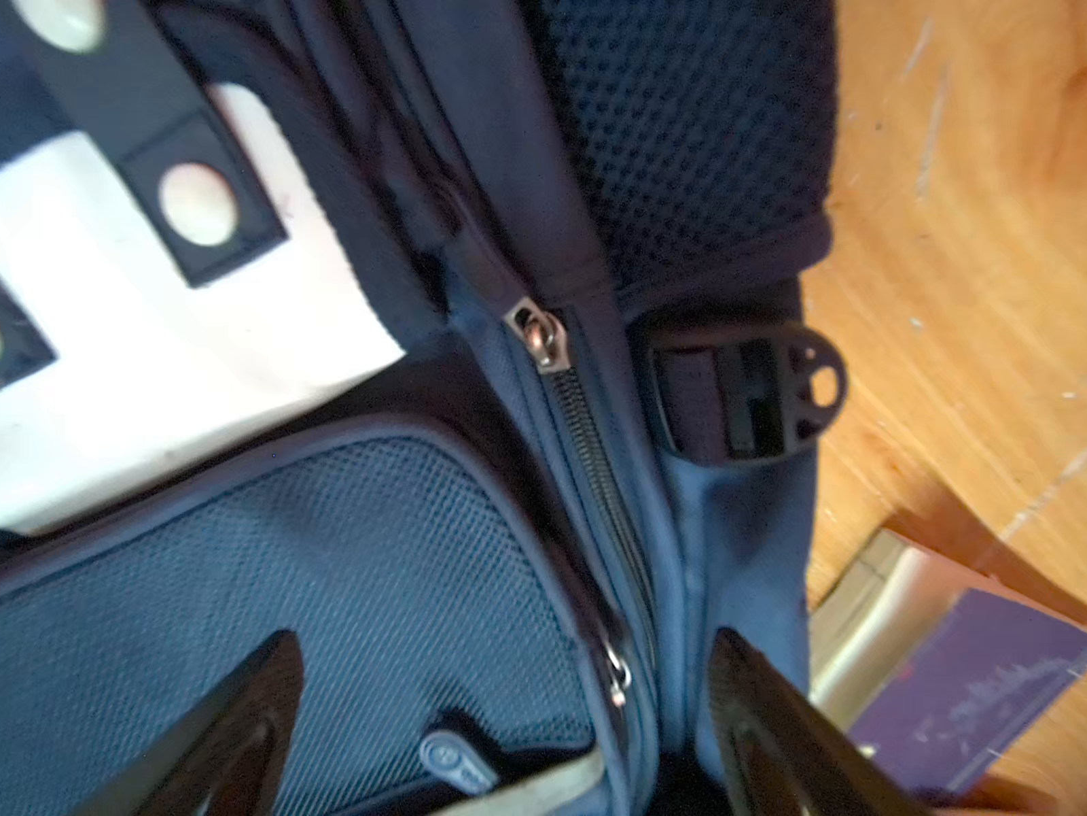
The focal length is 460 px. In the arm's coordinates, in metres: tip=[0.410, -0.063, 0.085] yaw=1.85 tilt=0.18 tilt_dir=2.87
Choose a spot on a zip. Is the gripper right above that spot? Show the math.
Zip: pixel (585, 437)
Going straight down, the gripper lands at: (488, 595)
Gap right in the picture ≈ 0.024 m
Gap up in the picture ≈ 0.035 m
Picture right, in the arm's axes = (cos(yaw), sin(yaw)) = (cos(1.85), sin(1.85)) = (-0.276, 0.961)
Picture up, in the arm's axes = (-sin(yaw), cos(yaw)) = (-0.961, -0.276)
Move = gap right × picture right + gap up × picture up = 0.024 × (-0.276, 0.961) + 0.035 × (-0.961, -0.276) = (-0.040, 0.013) m
New position = tip + move = (0.410, -0.063) + (-0.040, 0.013) = (0.370, -0.050) m
Distance to move = √((-0.040)² + 0.013²) = 0.042 m
Lined up (within 0.02 m)? 0.042 ≥ 0.02, so no
